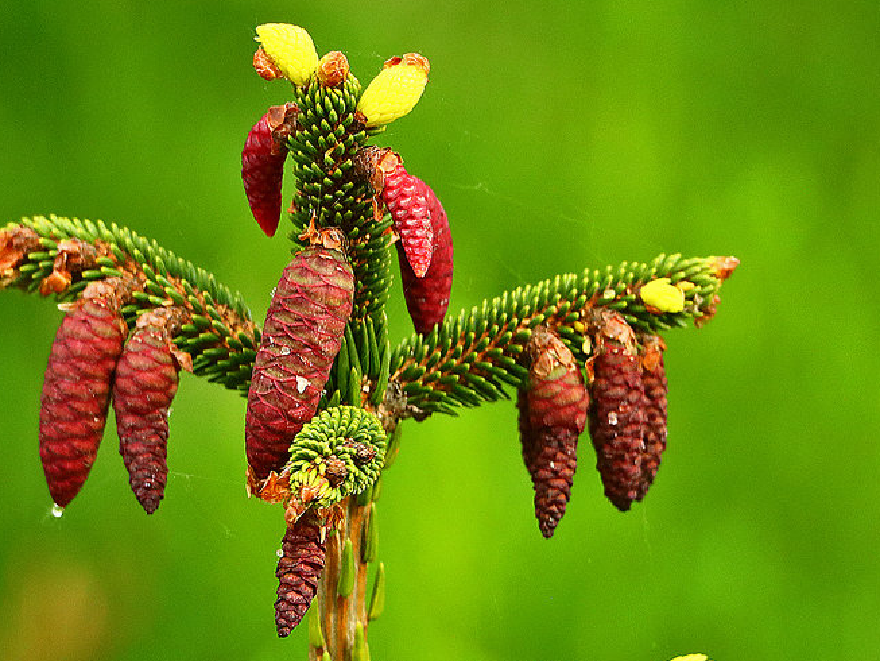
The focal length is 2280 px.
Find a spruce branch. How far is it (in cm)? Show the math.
Pixel: (557, 308)
Edges: (392, 383), (735, 259)
Size in pixels = sqrt((735 - 392)^2 + (383 - 259)^2) = 365 px
Actual size: about 5.6 cm
Depth = focal length * actual size / size in pixels = 2280 * 5.6 / 365 = 35.0 cm
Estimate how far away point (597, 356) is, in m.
0.340
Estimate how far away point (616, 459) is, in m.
0.336
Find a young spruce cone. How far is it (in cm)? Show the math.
Pixel: (295, 352)
Edges: (255, 482), (330, 236)
Size in pixels = sqrt((330 - 255)^2 + (482 - 236)^2) = 257 px
Actual size: about 3.5 cm
Depth = focal length * actual size / size in pixels = 2280 * 3.5 / 257 = 31.1 cm
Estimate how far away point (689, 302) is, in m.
0.352
